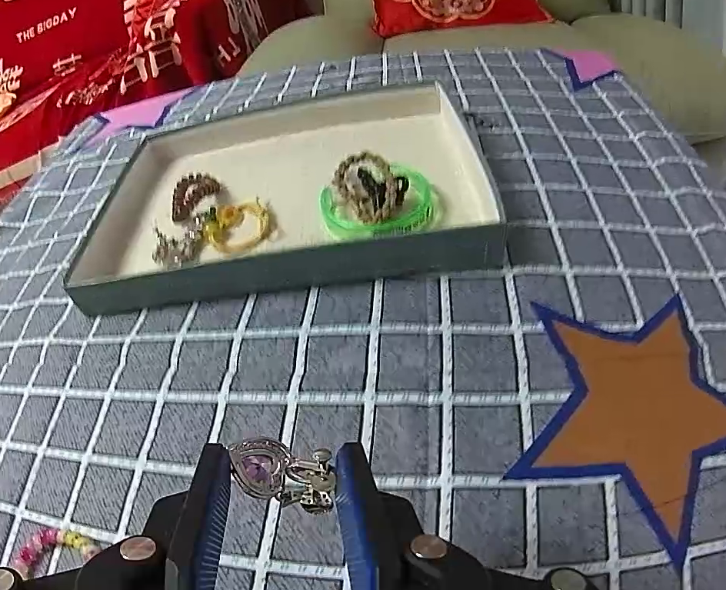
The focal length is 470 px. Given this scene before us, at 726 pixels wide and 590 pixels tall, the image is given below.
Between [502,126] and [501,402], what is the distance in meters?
0.26

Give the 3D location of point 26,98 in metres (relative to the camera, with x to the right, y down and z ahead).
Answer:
(-1.119, -0.729, 1.236)

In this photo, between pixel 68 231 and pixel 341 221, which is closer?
pixel 341 221

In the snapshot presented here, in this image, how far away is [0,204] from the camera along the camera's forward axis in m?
1.13

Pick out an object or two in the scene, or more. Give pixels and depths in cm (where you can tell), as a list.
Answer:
- orange star (641, 424): 19.5 cm
- table (370, 368): 23.6 cm
- green bangle (409, 225)
- shallow grey tray (293, 270): 26.7 cm
- purple heart stone (264, 468): 11.2 cm

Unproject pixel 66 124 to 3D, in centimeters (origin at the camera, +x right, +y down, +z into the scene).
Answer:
(-71.5, -45.3, 96.1)

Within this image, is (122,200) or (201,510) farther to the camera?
(122,200)

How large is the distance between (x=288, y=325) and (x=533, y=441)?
0.476 ft

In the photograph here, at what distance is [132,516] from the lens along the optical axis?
193 mm

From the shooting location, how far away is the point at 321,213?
306 millimetres

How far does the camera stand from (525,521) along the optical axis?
0.17 metres

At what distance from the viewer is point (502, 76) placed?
0.46 meters

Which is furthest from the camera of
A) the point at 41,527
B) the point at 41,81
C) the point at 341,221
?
the point at 41,81

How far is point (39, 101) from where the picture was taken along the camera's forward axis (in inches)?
41.50

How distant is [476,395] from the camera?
0.718ft

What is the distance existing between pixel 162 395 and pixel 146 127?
39.9 centimetres

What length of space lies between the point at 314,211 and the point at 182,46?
0.75m

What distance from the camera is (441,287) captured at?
0.27 metres
